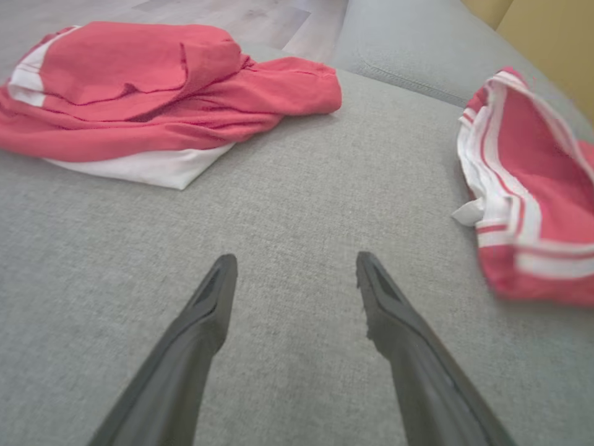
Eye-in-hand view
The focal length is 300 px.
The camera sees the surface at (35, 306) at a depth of 5 inches.
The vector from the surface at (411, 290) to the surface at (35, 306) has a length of 7 inches.
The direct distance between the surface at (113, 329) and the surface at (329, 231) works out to 5 inches.
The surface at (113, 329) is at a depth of 5 inches.
